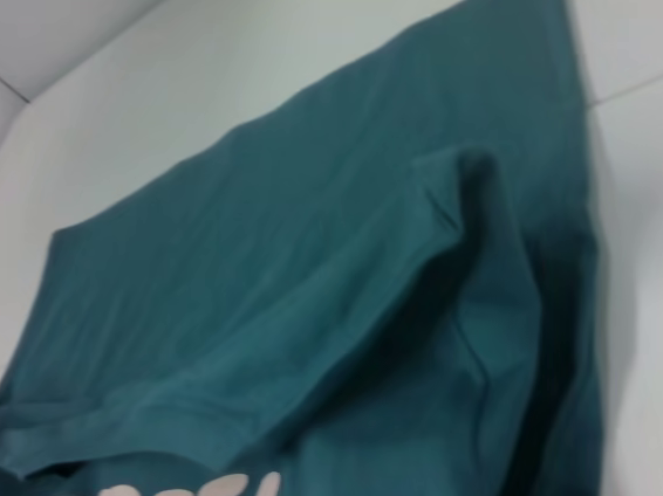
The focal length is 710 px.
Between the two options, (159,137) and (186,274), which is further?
(159,137)

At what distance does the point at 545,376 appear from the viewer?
0.940 ft

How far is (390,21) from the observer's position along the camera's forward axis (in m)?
0.564

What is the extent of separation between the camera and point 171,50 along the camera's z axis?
34.59 inches

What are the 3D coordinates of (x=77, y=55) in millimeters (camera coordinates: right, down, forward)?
(-395, -300, 1118)

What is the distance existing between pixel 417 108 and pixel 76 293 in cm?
34.9

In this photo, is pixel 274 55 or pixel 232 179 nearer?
pixel 232 179

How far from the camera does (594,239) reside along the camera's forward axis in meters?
0.316

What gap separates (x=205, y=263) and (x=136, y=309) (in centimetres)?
7.2

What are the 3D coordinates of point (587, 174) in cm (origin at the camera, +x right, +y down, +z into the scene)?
(12.2, -3.5, 34.3)

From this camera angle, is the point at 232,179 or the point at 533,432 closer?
the point at 533,432

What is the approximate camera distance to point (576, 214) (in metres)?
0.330

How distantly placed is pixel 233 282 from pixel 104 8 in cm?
71.9

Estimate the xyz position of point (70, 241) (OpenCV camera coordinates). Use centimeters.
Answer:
(-25.8, -0.6, 70.6)

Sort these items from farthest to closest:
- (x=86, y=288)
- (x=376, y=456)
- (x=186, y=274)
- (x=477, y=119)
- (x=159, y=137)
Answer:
(x=159, y=137)
(x=86, y=288)
(x=186, y=274)
(x=477, y=119)
(x=376, y=456)

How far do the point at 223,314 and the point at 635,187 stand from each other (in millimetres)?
264

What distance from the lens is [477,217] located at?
0.276m

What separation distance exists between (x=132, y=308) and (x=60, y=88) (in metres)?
0.705

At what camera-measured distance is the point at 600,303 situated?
29.8cm

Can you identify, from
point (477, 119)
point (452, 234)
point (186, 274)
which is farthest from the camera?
point (186, 274)

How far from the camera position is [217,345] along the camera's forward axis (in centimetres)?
44.6

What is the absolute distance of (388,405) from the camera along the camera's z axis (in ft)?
1.029

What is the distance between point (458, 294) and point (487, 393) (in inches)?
1.65
